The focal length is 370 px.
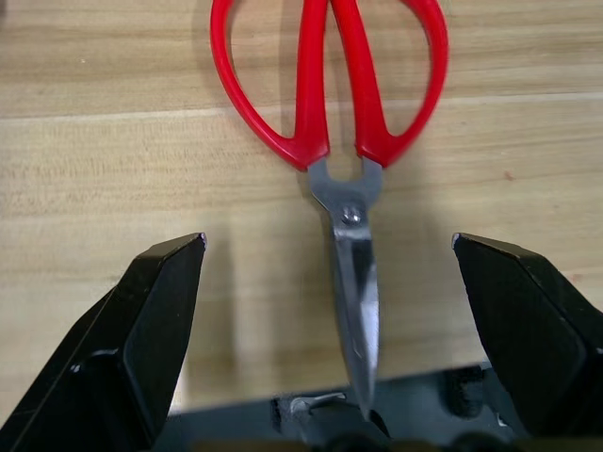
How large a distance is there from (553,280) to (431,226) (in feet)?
0.22

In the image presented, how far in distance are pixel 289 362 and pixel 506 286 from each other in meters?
0.07

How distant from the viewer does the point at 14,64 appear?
0.449 ft

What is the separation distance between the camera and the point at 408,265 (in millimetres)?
133

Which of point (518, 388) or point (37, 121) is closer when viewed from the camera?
point (518, 388)

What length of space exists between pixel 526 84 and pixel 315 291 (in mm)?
125

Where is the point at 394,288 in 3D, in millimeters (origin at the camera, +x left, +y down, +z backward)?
(-33, 22, -130)

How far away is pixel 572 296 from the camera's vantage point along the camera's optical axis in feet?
0.22

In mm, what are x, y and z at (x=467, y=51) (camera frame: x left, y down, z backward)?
(-70, -74, -155)

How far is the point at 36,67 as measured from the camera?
138 mm

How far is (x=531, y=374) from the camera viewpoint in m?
0.07

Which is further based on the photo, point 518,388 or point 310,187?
point 310,187

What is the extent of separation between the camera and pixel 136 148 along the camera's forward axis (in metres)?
0.14

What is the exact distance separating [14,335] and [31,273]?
0.02 meters

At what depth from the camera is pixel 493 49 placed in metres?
0.16

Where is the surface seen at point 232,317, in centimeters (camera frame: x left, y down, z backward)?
(2.3, 3.1, -12.6)

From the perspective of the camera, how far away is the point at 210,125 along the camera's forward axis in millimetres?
140

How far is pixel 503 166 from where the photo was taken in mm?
146

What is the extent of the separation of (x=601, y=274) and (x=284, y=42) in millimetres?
153

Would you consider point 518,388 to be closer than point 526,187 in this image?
Yes

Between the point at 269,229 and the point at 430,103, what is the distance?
79mm
